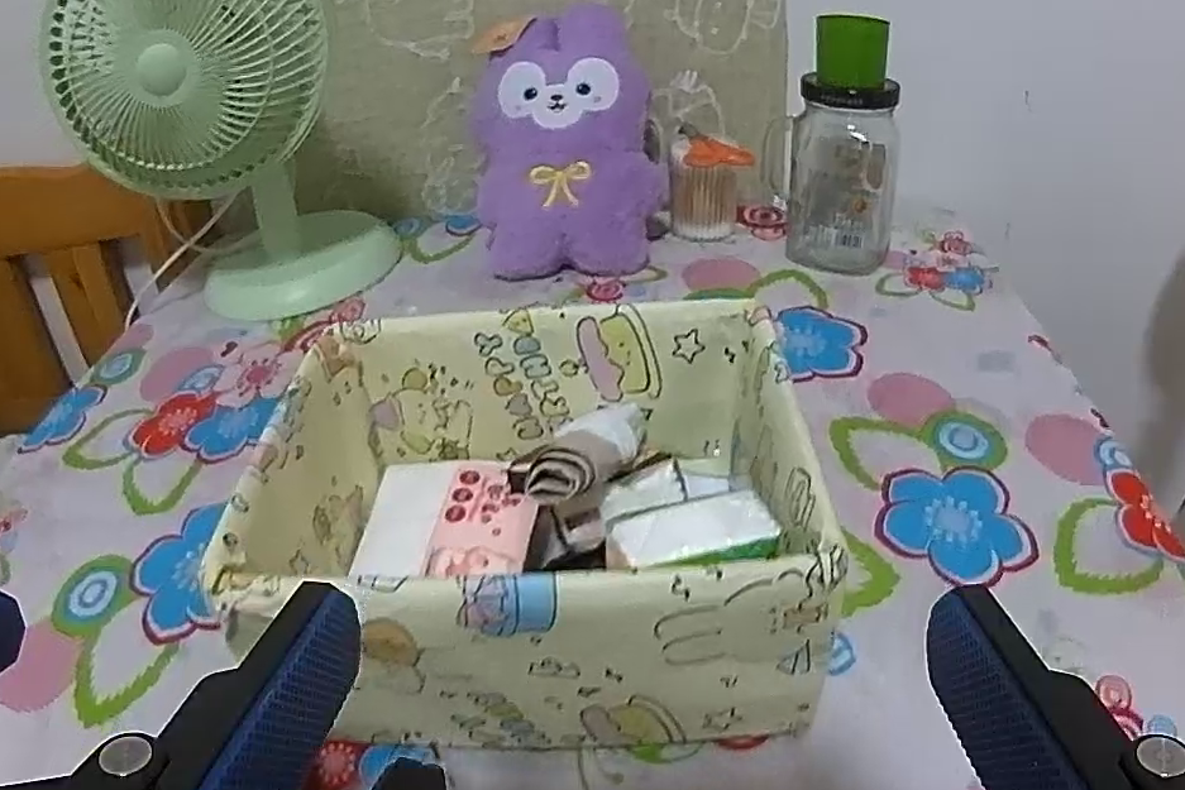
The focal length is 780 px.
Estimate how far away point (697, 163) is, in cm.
54.8
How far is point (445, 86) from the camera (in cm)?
62.7
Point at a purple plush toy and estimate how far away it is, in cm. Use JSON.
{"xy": [567, 148], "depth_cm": 53.7}
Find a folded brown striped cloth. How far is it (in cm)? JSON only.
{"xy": [579, 464], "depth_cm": 25.4}
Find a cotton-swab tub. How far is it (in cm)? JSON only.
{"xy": [706, 192], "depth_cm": 59.4}
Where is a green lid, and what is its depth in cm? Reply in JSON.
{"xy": [853, 52], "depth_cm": 48.0}
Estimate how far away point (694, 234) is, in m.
0.618
